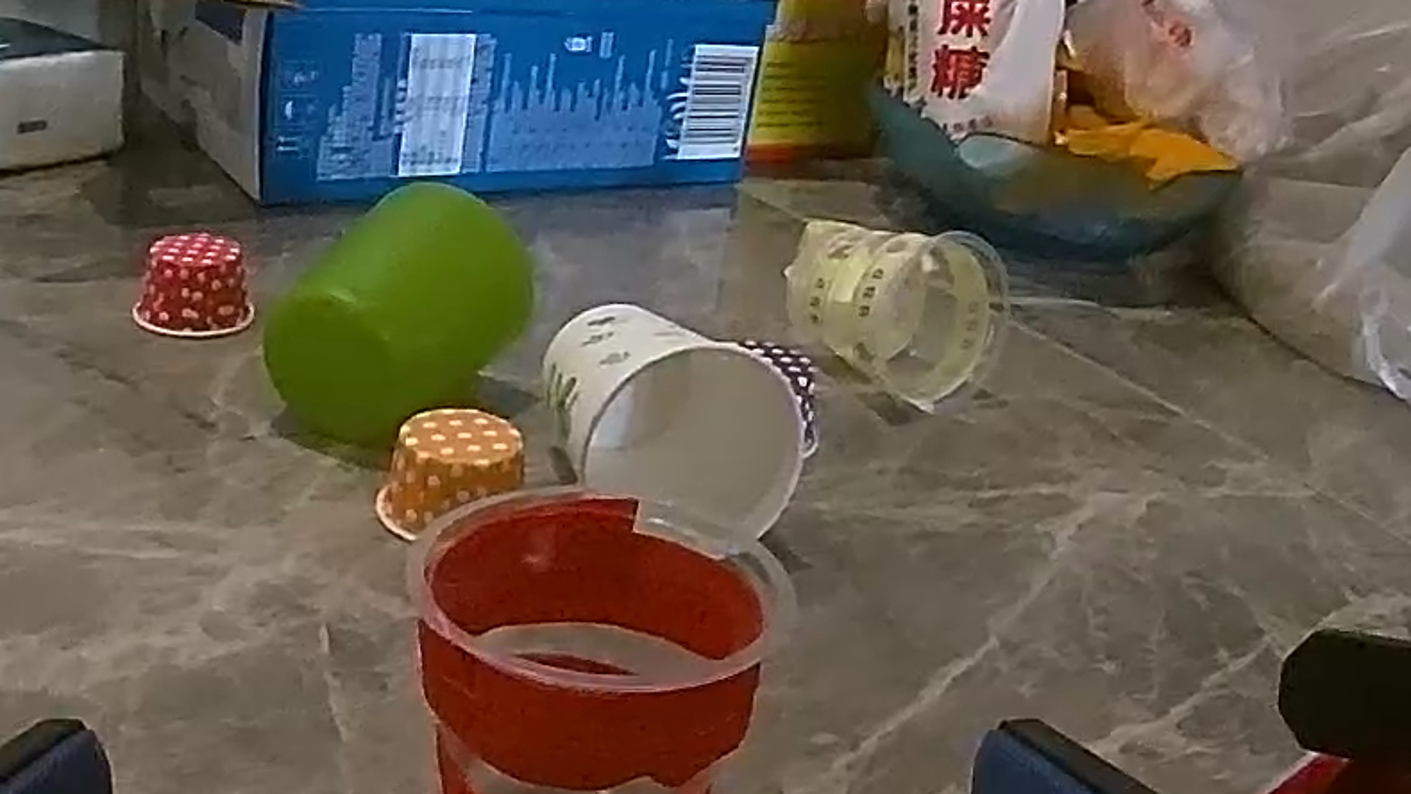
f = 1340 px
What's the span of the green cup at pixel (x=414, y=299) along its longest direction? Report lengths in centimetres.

My estimate is 10.2 cm.

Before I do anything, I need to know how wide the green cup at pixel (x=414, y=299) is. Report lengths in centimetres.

About 6.8 cm across.

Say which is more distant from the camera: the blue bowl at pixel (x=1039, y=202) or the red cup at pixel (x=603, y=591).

The blue bowl is further.

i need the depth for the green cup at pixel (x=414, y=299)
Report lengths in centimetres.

44.4 cm or so.

